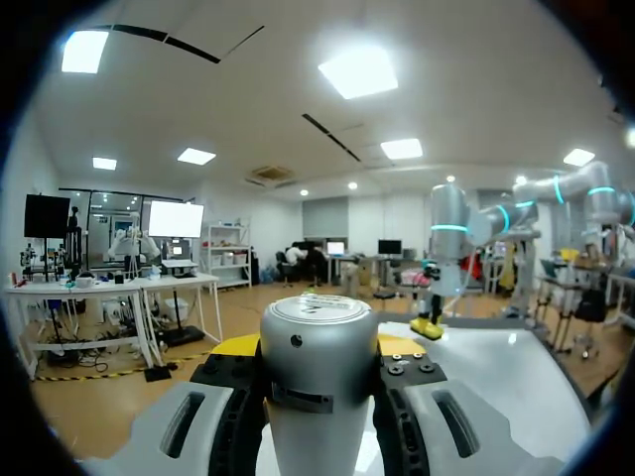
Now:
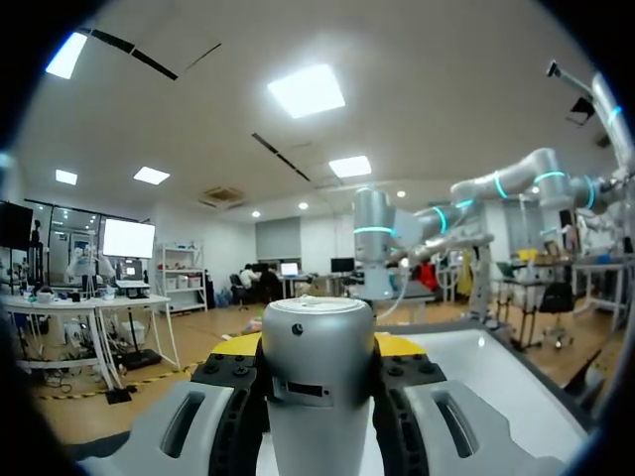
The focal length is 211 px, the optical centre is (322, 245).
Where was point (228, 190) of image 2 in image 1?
[276, 169]
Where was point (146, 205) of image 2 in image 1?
[191, 185]
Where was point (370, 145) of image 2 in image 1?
[423, 129]
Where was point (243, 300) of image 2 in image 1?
[288, 278]
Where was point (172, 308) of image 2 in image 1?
[217, 286]
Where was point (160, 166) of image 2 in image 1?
[205, 146]
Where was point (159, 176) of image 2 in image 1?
[205, 156]
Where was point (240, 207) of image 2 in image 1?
[288, 186]
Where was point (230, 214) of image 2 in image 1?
[278, 193]
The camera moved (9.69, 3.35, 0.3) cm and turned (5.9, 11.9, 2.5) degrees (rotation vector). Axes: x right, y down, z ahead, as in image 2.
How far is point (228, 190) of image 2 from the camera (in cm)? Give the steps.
In image 1: (276, 169)
Lens distortion: too large to triangulate
Depth by eye ~ 396.3 cm
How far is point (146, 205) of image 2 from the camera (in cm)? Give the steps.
In image 1: (191, 185)
Lens distortion: too large to triangulate
Depth by eye ~ 383.7 cm
